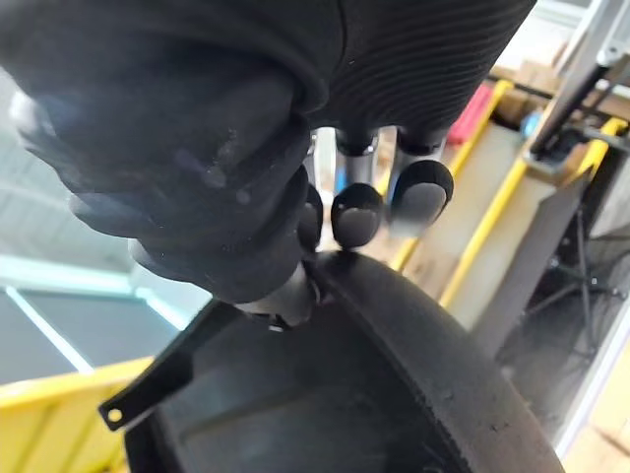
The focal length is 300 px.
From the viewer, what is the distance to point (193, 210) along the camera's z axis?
6.1 centimetres

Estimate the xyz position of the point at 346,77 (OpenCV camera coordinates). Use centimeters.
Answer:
(0.9, -3.9, 6.8)

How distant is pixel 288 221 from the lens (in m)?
0.08

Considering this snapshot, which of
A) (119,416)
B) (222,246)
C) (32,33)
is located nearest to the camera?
(32,33)

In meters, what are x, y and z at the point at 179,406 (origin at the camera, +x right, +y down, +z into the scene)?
(-0.088, 0.108, 0.206)

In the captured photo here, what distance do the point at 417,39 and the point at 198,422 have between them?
23.9 centimetres

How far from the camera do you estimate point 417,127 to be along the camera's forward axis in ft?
0.30

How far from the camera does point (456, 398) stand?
0.08m

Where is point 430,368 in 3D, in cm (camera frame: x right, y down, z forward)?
(3.5, 3.3, 8.4)

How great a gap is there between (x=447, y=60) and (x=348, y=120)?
3.1 cm

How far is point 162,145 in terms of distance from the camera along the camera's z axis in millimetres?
50

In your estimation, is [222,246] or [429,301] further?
[429,301]

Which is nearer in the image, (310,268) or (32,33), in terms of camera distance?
(32,33)

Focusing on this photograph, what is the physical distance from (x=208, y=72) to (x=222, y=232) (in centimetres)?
3.1

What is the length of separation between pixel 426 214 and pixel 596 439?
1.37m

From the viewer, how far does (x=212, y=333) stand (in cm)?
16.4

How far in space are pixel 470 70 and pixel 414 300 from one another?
0.07 metres

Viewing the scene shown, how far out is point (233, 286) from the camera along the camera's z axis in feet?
0.26

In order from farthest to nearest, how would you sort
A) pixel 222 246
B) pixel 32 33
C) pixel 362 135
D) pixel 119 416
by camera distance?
pixel 119 416 > pixel 362 135 > pixel 222 246 > pixel 32 33

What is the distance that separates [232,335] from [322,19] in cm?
15.6

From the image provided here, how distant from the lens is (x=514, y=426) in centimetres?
9.0

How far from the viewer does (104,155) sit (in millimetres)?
49

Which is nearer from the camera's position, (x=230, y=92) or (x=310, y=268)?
(x=230, y=92)
